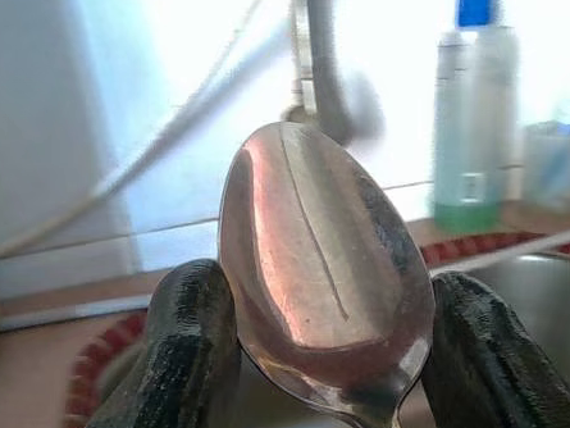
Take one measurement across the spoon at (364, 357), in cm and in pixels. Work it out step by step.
True size ≈ 3.4 cm
Edges: (272, 380), (430, 342)
Size in pixels = sqrt((430 - 272)^2 + (380 - 342)^2) = 163 px
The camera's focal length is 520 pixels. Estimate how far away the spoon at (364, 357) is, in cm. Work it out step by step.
Depth = focal length * true size / size in pixels = 520 * 3.4 / 163 = 10.8 cm
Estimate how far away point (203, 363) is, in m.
0.070
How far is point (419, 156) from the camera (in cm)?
50.5
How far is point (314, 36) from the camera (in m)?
0.404
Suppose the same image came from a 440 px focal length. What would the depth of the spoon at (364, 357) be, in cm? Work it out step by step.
Depth = focal length * true size / size in pixels = 440 * 3.4 / 163 = 9.2 cm
